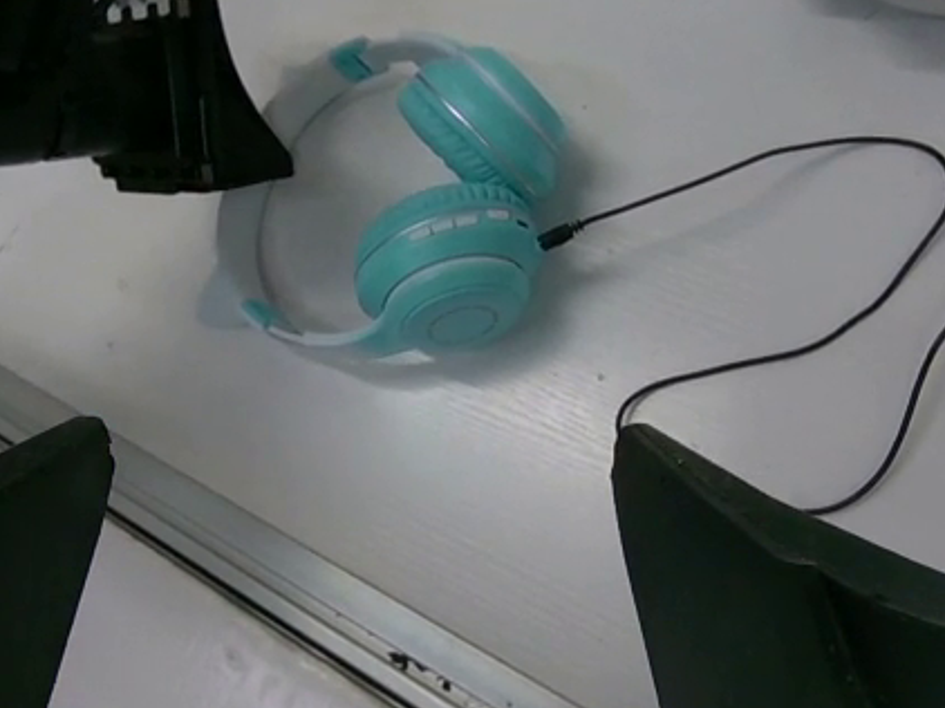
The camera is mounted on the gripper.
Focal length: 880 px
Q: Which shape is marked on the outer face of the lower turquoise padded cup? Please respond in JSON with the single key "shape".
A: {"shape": "circle"}
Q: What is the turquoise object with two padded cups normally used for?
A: It is normally used for listening to music or other audio.
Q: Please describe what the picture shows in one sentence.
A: A pair of turquoise and white over-ear headphones with a black cable plugged in lies on a white surface, with dark gripper parts visible at the edges of the picture.
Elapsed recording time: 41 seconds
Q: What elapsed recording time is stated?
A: The stated elapsed recording time is 41 seconds.
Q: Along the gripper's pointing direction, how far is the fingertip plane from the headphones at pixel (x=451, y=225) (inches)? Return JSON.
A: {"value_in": 8}
